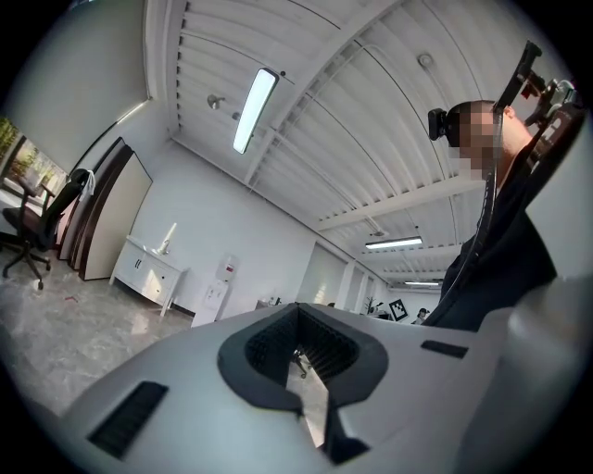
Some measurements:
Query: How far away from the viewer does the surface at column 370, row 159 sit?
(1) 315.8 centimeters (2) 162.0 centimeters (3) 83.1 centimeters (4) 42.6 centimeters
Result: (2) 162.0 centimeters
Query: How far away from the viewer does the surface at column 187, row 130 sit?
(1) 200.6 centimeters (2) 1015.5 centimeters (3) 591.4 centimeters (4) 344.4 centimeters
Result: (1) 200.6 centimeters
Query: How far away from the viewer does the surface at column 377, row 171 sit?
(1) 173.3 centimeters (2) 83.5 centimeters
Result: (1) 173.3 centimeters
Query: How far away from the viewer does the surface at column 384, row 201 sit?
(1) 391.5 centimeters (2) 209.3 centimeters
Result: (2) 209.3 centimeters
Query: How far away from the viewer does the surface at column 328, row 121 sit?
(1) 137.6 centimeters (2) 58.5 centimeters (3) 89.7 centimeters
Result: (1) 137.6 centimeters
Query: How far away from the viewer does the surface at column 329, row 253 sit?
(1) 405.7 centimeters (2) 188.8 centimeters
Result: (1) 405.7 centimeters
